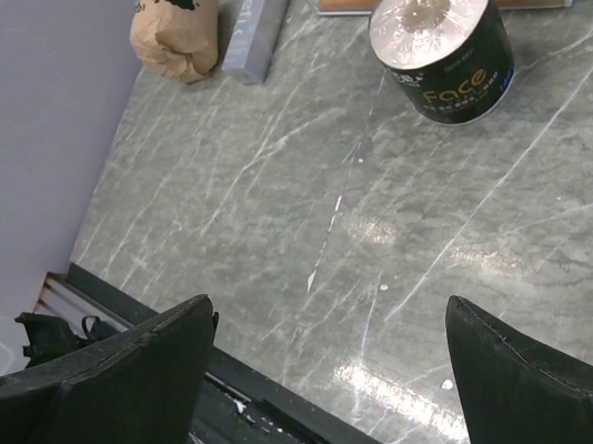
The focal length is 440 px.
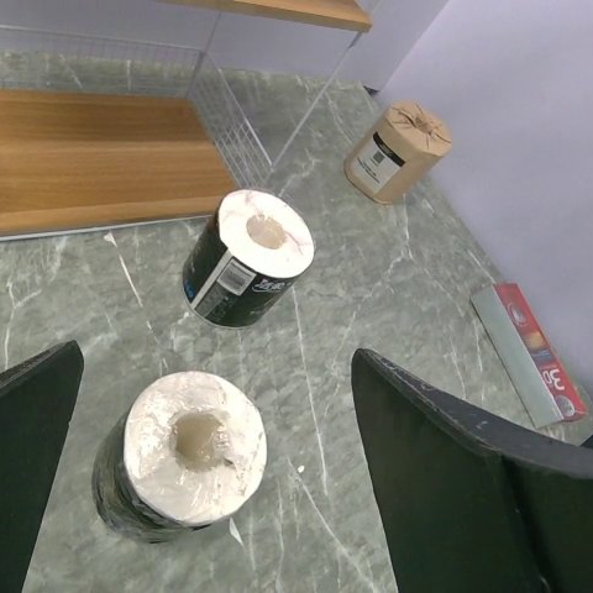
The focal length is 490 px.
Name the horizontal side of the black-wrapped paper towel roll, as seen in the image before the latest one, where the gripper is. left
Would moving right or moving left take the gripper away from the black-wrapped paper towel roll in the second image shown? right
